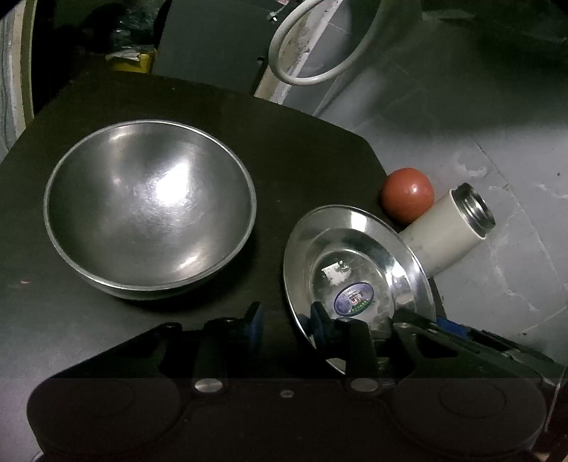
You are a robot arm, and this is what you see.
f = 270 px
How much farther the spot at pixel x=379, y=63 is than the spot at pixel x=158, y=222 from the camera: 24 cm.
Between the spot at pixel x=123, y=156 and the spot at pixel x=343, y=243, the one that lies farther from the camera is the spot at pixel x=343, y=243.
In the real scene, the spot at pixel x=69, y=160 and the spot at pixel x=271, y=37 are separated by 88 cm, point to point.
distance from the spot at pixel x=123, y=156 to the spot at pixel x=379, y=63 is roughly 49 cm
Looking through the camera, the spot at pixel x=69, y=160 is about 11 cm away.
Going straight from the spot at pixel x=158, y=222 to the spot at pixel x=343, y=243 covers 15 cm.
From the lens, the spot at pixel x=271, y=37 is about 71 cm away.
